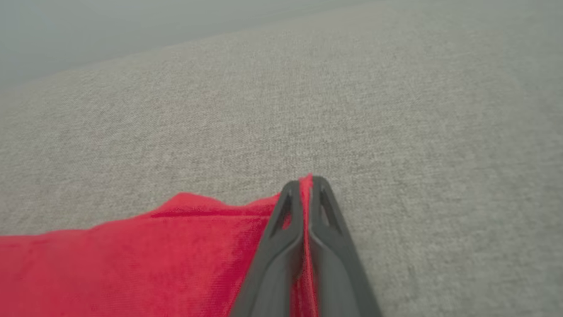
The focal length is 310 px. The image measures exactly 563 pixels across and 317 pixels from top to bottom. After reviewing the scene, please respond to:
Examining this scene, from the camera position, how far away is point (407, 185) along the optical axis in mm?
103

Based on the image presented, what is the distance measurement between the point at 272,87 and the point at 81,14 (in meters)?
0.558

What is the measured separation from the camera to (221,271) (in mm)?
95

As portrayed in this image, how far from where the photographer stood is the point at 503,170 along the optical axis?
0.098 m

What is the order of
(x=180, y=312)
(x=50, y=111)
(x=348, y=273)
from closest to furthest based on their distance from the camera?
(x=348, y=273)
(x=180, y=312)
(x=50, y=111)

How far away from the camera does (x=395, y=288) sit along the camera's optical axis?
0.082 metres

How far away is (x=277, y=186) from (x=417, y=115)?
0.212 ft

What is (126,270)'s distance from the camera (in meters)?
0.103

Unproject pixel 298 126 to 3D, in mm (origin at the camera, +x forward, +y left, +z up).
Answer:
(136, -8, 14)

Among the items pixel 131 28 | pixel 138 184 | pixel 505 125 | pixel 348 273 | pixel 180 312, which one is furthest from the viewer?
pixel 131 28

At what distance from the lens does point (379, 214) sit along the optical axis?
98 millimetres

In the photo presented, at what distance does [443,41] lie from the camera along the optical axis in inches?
6.24

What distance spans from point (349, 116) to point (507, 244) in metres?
0.075

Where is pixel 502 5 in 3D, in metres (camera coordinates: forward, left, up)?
(0.172, -0.130, 0.090)

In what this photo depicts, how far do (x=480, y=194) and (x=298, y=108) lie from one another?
8.2 centimetres

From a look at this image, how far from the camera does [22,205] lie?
144 mm

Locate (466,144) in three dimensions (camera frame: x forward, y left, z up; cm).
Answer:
(10.9, -6.7, 0.5)

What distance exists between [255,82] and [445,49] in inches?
3.94

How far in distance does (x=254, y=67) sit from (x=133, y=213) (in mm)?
104

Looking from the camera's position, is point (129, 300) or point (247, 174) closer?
point (129, 300)

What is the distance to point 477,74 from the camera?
134 mm

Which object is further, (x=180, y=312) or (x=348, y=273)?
(x=180, y=312)
